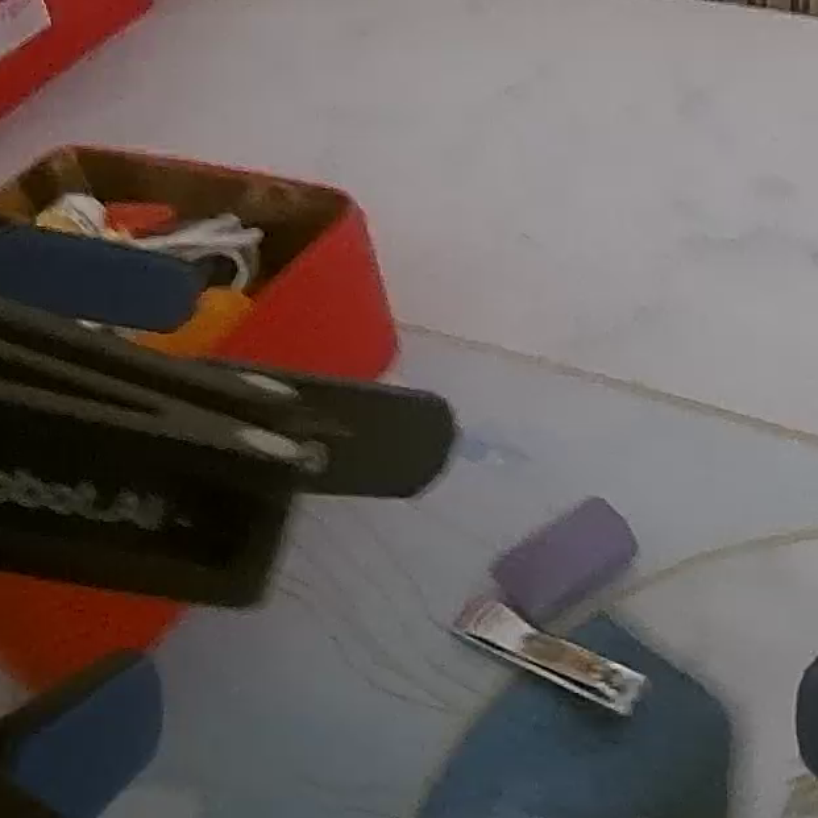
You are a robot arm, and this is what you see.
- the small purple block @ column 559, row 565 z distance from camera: 0.265 m
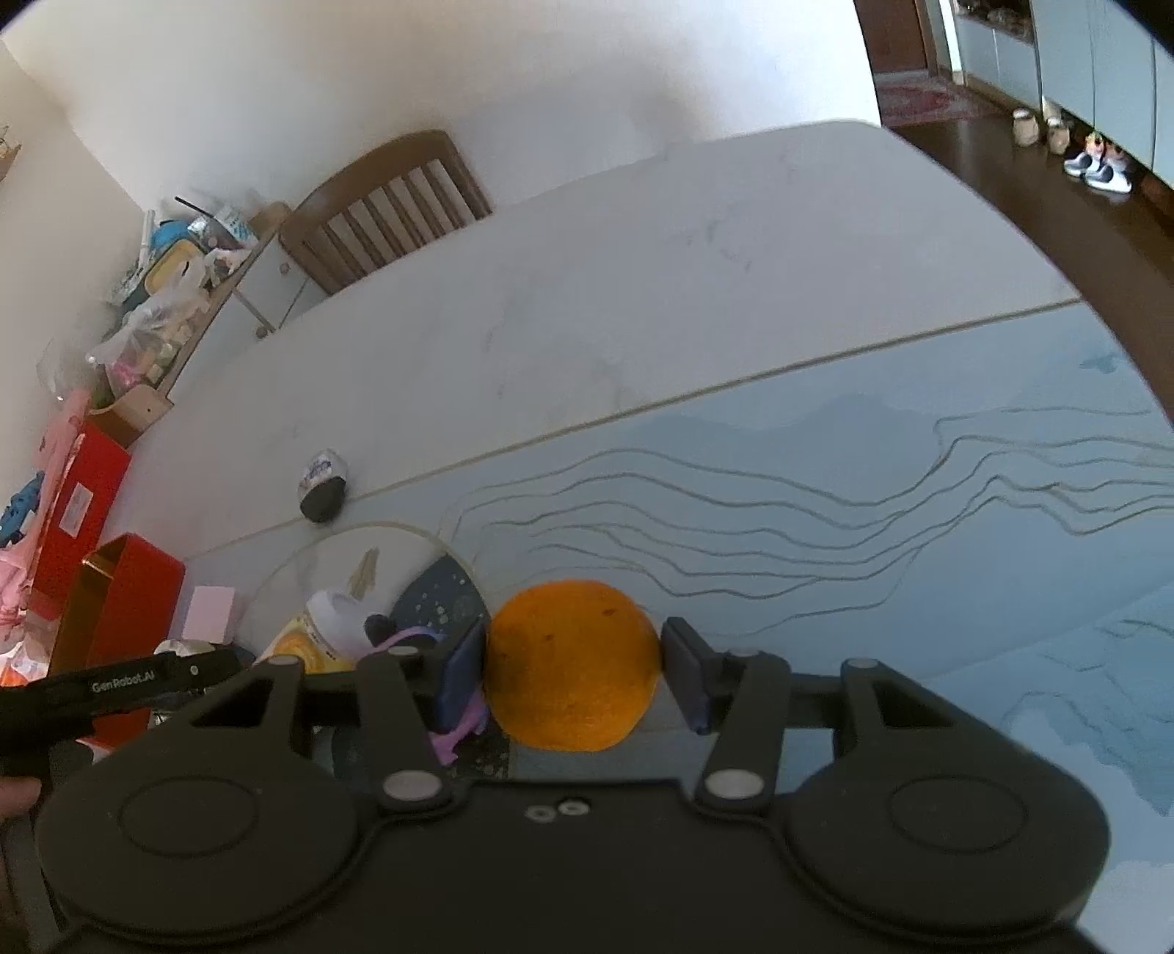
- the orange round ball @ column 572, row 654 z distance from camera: 0.117 m
